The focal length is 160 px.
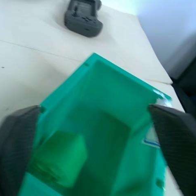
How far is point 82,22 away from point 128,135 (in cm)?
30.4

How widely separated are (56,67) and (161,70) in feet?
0.998

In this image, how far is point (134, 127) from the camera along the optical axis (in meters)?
0.262

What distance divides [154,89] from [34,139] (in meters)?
0.178

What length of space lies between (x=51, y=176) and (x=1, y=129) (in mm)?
112

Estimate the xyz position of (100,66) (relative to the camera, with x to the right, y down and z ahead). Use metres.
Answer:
(0.003, -0.043, 0.222)

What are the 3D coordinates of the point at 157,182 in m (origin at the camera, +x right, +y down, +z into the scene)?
(0.053, 0.074, 0.144)

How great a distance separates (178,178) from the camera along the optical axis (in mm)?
75

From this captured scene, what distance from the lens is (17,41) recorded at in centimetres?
32.1

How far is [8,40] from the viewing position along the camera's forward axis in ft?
1.019

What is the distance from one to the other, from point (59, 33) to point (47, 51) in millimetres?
90

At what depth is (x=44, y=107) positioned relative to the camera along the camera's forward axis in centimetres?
13.9

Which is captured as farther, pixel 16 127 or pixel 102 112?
pixel 102 112

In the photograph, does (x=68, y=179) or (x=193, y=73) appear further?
(x=193, y=73)

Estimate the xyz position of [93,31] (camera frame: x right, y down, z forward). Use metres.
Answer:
(-0.013, -0.173, 0.419)

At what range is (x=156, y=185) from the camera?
14.2cm

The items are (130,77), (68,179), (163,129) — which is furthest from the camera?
(130,77)

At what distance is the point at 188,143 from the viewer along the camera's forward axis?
6.8 cm

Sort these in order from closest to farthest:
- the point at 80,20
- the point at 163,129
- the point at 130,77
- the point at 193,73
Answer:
the point at 163,129 < the point at 130,77 < the point at 80,20 < the point at 193,73

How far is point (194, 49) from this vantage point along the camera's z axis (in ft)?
2.878

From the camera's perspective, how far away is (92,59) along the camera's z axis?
0.212 m
